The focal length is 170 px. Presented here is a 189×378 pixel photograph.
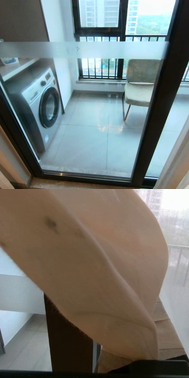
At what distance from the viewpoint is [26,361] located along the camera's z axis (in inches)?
62.21

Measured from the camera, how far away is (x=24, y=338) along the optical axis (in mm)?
1796

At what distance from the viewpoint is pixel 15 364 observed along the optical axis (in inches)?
61.16

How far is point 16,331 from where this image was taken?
1.809 metres

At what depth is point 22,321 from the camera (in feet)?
6.184

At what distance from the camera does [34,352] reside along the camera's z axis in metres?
1.659
